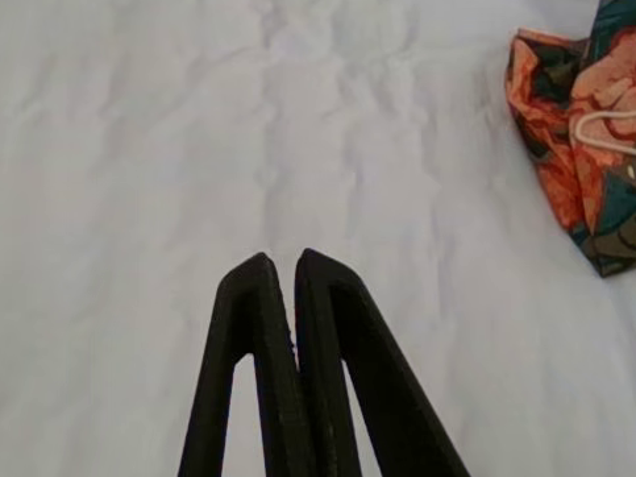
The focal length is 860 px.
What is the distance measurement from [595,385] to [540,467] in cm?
7.4

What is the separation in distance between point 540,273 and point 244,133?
248 mm

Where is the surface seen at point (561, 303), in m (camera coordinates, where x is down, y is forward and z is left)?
(0.047, 0.626, -0.168)

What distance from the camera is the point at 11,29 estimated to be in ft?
2.426

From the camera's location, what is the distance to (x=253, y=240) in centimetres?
62.6

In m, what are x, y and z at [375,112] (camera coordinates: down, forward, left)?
(-0.100, 0.711, -0.043)

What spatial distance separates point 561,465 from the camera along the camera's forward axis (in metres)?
0.555

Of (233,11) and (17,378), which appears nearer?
(17,378)

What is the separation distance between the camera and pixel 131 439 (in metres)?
0.522

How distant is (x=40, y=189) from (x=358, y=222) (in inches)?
9.49

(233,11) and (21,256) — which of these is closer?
(21,256)

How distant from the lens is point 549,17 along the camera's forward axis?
0.791 m

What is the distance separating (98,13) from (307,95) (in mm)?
206

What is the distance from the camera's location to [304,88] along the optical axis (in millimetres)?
720

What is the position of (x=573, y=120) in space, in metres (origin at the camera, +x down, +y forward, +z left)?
(-0.085, 0.666, -0.183)

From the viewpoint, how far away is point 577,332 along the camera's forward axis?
613 millimetres

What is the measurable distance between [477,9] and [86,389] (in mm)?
479

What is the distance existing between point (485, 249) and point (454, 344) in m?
0.085

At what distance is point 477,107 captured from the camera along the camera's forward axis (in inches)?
28.45

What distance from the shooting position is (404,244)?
2.102 feet
